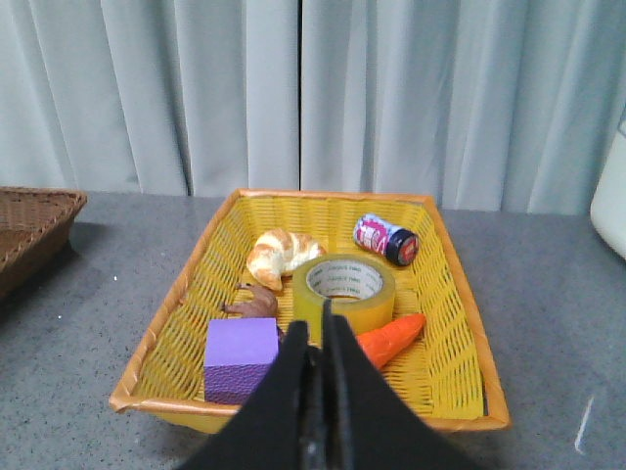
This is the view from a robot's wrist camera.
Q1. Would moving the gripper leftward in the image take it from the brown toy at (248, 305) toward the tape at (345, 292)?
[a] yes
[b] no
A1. b

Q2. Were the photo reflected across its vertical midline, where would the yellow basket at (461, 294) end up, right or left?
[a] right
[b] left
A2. b

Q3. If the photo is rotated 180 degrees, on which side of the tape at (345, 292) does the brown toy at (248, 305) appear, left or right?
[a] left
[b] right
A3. b

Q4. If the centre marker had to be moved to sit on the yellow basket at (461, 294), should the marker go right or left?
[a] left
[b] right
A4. b

